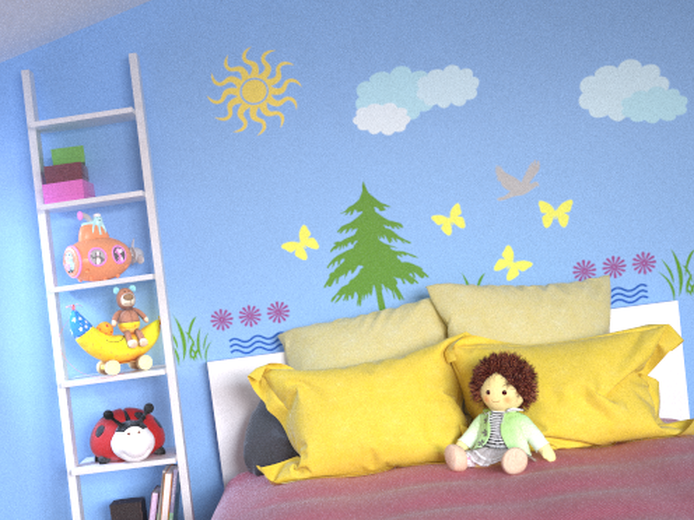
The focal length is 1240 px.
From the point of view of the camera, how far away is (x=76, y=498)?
12.7 ft

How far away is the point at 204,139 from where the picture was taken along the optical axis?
13.8 feet

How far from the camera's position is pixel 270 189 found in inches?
166

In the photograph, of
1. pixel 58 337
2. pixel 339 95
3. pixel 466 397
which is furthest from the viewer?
pixel 339 95

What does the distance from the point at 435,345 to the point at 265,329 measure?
2.51 ft

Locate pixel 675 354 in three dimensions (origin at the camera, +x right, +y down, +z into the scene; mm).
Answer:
(1060, 314, 4172)

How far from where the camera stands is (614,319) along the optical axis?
4168 mm

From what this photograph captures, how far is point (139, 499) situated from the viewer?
4033 millimetres

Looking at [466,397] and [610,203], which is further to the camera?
[610,203]

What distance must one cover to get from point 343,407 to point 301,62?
1.28 meters

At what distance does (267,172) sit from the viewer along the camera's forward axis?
4215 mm

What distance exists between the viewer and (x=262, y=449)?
381 cm

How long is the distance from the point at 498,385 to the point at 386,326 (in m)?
0.62

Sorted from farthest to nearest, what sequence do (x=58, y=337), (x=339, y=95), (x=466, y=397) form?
(x=339, y=95) → (x=58, y=337) → (x=466, y=397)

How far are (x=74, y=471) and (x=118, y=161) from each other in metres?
1.07

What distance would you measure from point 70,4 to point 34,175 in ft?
1.85

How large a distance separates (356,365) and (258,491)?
472 mm

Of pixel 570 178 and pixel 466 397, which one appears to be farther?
pixel 570 178

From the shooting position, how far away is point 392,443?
3.51 meters

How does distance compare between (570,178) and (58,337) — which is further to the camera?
(570,178)

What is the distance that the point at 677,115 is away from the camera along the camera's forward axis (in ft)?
14.0

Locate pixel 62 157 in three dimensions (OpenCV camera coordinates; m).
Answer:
(-0.92, -0.34, 4.00)

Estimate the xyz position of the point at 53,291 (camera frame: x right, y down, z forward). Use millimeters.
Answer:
(-940, 97, 3923)
